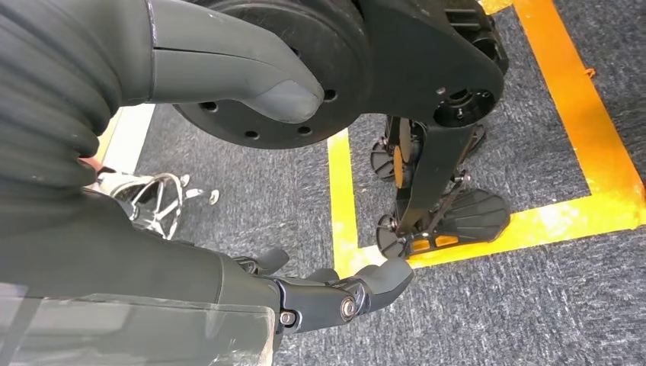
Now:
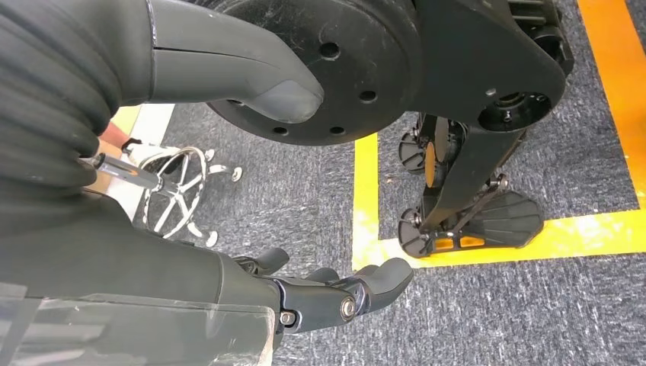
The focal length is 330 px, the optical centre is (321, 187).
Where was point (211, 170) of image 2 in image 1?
[187, 195]
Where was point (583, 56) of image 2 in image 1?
[528, 61]
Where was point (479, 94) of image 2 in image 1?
[430, 94]
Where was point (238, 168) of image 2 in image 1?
[215, 191]
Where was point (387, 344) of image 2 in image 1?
[375, 350]
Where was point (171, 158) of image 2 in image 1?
[145, 186]
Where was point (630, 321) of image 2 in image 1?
[595, 299]
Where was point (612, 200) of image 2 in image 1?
[567, 189]
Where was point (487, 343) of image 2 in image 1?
[470, 337]
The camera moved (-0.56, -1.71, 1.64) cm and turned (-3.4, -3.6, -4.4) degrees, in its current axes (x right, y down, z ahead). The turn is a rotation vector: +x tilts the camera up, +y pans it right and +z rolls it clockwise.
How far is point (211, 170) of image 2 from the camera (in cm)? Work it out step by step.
Same point in image 1: (187, 195)
Lens distortion: small
Corrected for the turn = (187, 195) rotated by (3.4, 3.6, 4.4) degrees = (211, 166)
Disparity in y = 166 - 170 = -4 px, too small to triangulate
Depth ~ 129.2 cm
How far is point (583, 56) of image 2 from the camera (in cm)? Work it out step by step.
Same point in image 1: (528, 61)
Lens distortion: small
Corrected for the turn = (528, 61) rotated by (3.4, 3.6, 4.4) degrees = (574, 50)
Disparity in x = 574 - 583 = -9 px, too small to triangulate
Depth ~ 66.8 cm
